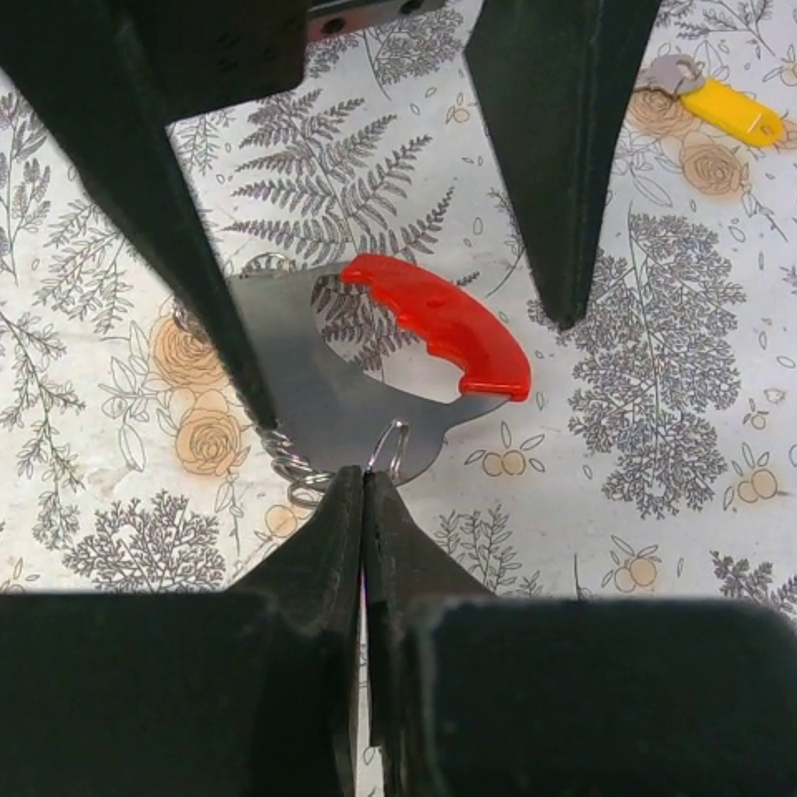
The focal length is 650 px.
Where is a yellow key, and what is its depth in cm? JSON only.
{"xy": [748, 120], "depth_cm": 28.9}
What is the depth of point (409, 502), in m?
0.245
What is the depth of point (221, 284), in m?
0.123
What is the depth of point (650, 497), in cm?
24.4
